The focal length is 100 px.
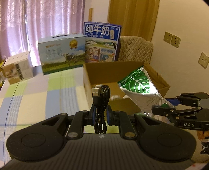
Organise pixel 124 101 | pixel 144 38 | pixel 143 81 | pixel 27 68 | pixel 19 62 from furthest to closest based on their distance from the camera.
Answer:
1. pixel 144 38
2. pixel 27 68
3. pixel 19 62
4. pixel 124 101
5. pixel 143 81

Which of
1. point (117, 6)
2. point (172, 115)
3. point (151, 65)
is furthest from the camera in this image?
point (151, 65)

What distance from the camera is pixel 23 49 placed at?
104.0 centimetres

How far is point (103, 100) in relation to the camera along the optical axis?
0.15 m

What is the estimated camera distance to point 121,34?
678 mm

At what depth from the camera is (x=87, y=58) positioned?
0.64m

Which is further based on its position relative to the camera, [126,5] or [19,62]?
[126,5]

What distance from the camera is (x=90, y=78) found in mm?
460

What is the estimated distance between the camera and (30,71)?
0.45 metres

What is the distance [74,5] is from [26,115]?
1.34 metres

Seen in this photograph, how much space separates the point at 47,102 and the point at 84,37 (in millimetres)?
391

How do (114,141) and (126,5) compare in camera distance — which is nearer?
(114,141)

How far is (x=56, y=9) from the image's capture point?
93.1cm

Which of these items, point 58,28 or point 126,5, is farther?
point 58,28

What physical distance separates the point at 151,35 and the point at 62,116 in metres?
1.00

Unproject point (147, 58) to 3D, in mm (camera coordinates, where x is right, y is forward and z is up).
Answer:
(435, 850, 244)

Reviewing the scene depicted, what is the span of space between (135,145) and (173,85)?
0.89 metres

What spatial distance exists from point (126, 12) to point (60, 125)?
2.546ft

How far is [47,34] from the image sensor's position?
1.11 meters

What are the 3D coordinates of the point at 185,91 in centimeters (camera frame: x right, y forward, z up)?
(68.3, 57.6, -7.0)

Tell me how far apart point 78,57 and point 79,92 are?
233mm

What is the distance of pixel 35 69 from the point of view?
542mm

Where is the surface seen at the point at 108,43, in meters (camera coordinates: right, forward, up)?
(0.039, 0.558, 0.240)
